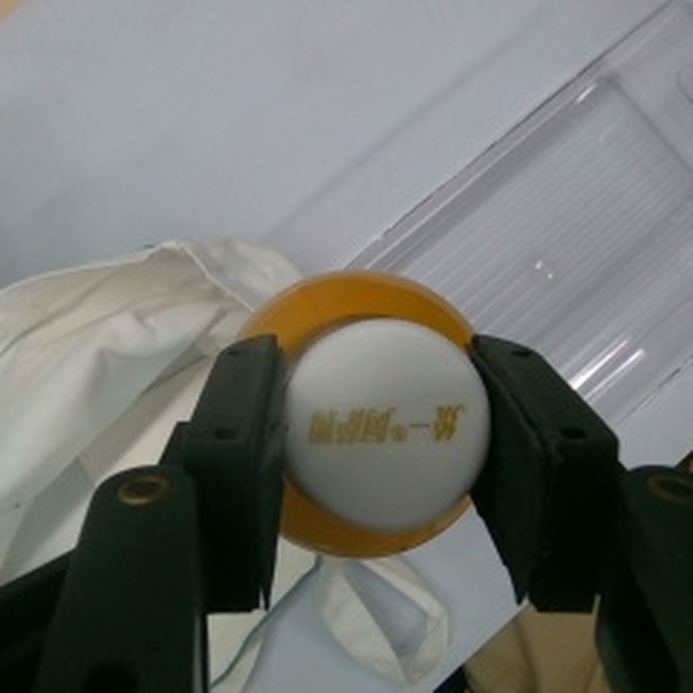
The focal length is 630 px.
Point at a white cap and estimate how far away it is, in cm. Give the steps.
Position in the image: (385, 397)
Opposite edges: (386, 319), (386, 529)
Apparent size = 529 − 319 = 210 px
Real size ≈ 3.1 cm
Depth = focal length × real size / apparent size = 630 × 3.1 / 210 = 9.3 cm
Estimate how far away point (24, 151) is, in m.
0.391
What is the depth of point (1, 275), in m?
0.386
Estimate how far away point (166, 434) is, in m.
0.384
